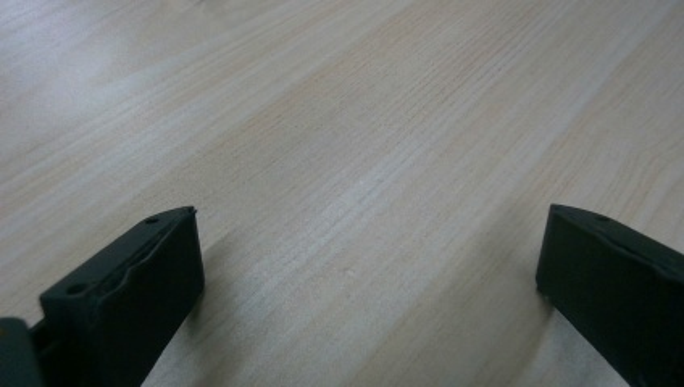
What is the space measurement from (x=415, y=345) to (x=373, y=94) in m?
0.089

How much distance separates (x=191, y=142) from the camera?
122mm

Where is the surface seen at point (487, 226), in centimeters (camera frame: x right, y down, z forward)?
(4.5, 1.0, 10.9)

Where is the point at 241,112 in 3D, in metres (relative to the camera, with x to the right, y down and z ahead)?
(-0.037, -0.030, 0.129)

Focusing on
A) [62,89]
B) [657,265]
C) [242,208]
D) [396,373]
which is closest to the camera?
[657,265]

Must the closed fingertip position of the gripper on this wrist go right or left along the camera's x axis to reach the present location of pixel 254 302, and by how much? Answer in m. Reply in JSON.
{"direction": "left", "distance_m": 0.034}

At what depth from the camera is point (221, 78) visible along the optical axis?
0.137 m

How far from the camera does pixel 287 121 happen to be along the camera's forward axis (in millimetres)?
127

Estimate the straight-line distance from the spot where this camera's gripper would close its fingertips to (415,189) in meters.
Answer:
0.017

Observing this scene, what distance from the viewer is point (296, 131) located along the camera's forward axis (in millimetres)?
125

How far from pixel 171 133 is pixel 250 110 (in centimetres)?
2.9

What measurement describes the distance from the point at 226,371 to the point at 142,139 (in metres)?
0.084

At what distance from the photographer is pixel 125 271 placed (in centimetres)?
6.3

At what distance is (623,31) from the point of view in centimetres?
15.1

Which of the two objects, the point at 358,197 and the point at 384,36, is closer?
the point at 358,197

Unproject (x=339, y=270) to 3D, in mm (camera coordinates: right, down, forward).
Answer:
(-1, 22, 102)

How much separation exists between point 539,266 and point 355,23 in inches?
4.73

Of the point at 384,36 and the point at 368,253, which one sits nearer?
the point at 368,253

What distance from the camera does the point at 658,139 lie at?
0.408ft

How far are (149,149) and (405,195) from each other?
8.9 centimetres

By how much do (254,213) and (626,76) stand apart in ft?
0.504

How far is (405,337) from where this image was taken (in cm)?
9.4

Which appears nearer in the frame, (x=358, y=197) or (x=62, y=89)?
(x=358, y=197)

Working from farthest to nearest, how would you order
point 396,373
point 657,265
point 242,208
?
1. point 242,208
2. point 396,373
3. point 657,265

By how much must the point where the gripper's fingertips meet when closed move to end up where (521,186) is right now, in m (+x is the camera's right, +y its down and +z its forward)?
(0.050, -0.010, 0.002)

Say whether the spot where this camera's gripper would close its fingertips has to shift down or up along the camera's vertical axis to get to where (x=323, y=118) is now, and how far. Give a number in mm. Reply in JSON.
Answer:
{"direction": "up", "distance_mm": 35}

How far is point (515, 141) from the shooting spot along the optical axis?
124 millimetres
